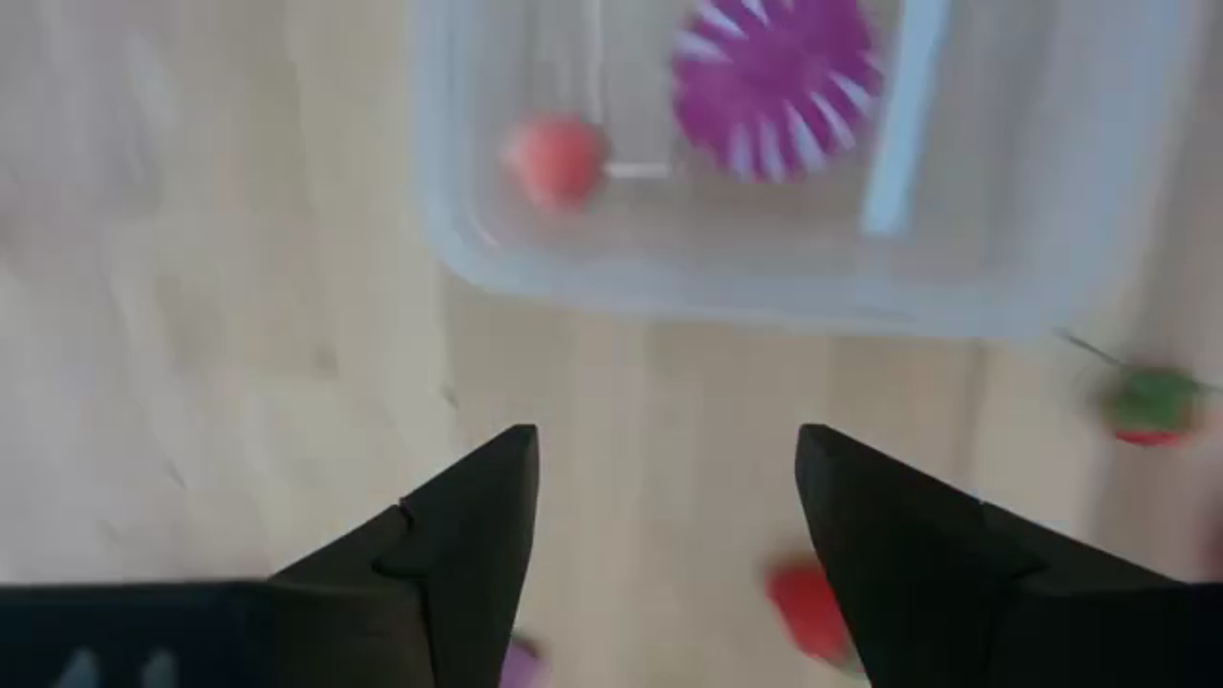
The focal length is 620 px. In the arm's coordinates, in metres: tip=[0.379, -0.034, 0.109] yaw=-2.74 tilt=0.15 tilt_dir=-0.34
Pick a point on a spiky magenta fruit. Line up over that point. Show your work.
Spiky magenta fruit: at (774, 83)
Where the gripper would land: (682, 324)
Gap right in the image ≈ 0.023 m
Gap up in the image ≈ 0.073 m
Image right, in the arm's axes = (cos(yaw), sin(yaw)) = (cos(-2.74), sin(-2.74)) = (-0.920, -0.391)
Image up, in the arm's axes = (-sin(yaw), cos(yaw)) = (0.391, -0.920)
Move = gap right × image right + gap up × image up = 0.023 × (-0.920, -0.391) + 0.073 × (0.391, -0.920) = (0.007, -0.076) m
Target = tip + move = (0.379, -0.034) + (0.007, -0.076) = (0.386, -0.110) m
Distance to move = √(0.007² + (-0.076)²) = 0.076 m
Lined up before moving (within 0.02 m)? 0.076 ≥ 0.02, so no
